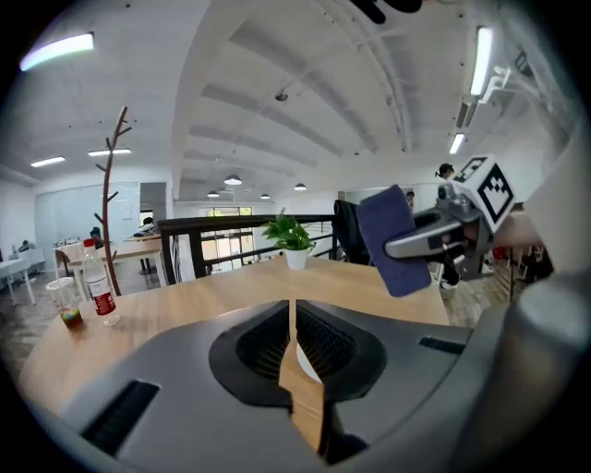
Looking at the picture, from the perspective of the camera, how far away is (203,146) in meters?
3.375

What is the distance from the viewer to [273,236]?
59.6 centimetres

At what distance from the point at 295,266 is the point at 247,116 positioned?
12.516 feet

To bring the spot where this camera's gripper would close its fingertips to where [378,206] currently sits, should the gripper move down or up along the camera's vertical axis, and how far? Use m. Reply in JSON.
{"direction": "up", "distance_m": 0.090}

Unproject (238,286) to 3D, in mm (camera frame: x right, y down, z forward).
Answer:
(-198, 186, 459)

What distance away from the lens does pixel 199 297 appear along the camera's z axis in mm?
372

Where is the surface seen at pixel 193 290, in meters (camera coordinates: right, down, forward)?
(-0.351, 0.195, 0.404)

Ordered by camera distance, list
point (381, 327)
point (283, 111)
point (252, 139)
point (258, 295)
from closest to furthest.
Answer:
point (381, 327) → point (258, 295) → point (283, 111) → point (252, 139)

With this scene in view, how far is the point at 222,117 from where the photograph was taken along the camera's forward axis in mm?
2542

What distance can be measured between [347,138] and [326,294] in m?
4.834

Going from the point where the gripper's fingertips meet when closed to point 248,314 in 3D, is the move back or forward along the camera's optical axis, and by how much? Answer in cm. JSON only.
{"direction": "back", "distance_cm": 3.2}

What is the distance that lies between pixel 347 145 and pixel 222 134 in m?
3.962

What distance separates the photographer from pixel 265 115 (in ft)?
8.980

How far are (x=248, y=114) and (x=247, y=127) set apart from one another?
1.633 ft

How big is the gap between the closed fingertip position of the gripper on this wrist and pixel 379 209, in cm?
14.5

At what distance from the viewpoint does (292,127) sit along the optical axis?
3.184 meters

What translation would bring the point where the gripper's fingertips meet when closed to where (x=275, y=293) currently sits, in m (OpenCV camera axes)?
(-0.068, 0.132, 0.309)

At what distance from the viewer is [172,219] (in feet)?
1.718

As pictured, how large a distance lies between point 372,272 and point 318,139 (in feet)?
14.903

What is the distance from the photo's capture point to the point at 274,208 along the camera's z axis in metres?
6.580

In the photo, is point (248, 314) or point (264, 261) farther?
point (264, 261)

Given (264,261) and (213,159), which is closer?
(264,261)

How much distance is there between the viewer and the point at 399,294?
16.2 centimetres

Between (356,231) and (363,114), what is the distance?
3326 millimetres

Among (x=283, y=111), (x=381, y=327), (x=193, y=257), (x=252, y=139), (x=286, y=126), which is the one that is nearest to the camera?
(x=381, y=327)

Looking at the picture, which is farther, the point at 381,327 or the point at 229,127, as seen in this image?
the point at 229,127

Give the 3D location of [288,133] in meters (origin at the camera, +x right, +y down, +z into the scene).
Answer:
(-0.172, -2.942, 3.538)
